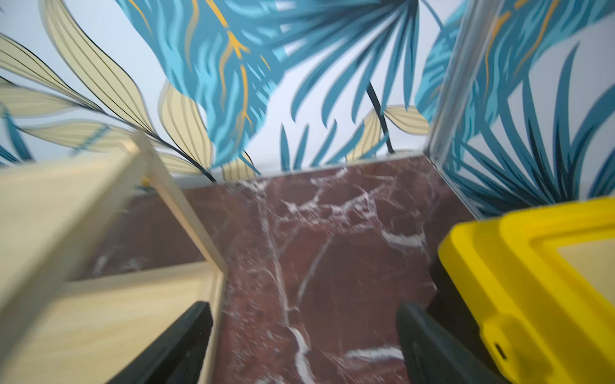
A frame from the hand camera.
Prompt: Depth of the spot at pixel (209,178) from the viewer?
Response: 52.2 centimeters.

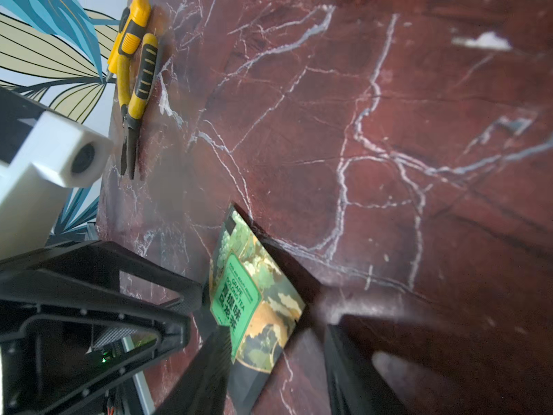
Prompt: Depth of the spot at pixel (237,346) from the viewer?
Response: 13.0 centimeters.

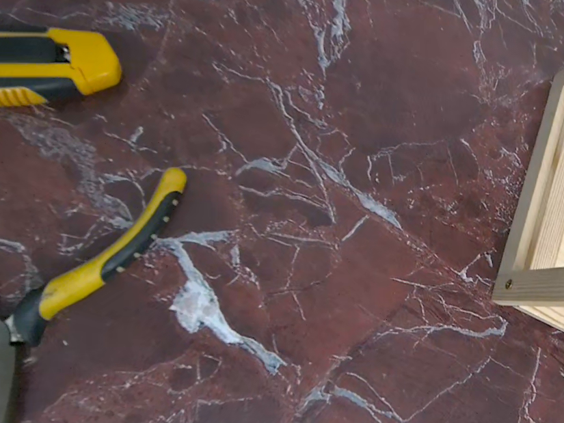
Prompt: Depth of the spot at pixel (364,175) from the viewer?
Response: 29.3 centimeters.

